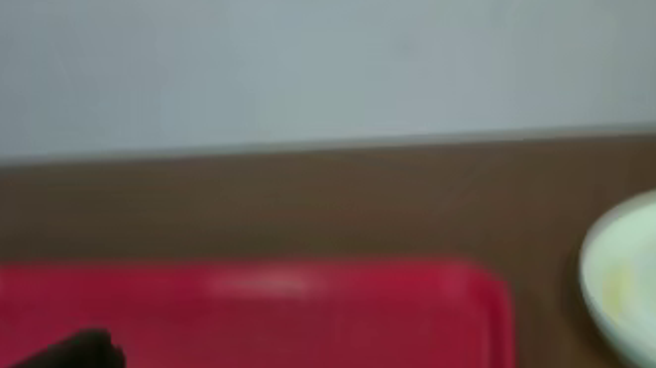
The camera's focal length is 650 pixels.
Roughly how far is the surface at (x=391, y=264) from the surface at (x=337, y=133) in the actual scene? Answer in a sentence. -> Going straight from the surface at (x=391, y=264) to the surface at (x=337, y=133) covers 25.7 centimeters.
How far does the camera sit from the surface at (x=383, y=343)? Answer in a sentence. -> The depth at the surface at (x=383, y=343) is 38.6 centimeters.
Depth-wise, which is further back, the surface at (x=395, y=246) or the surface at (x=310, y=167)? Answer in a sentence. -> Out of the surface at (x=395, y=246) and the surface at (x=310, y=167), the one further from the camera is the surface at (x=310, y=167).
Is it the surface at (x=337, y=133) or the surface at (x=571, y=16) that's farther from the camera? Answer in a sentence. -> Out of the surface at (x=337, y=133) and the surface at (x=571, y=16), the one further from the camera is the surface at (x=337, y=133).
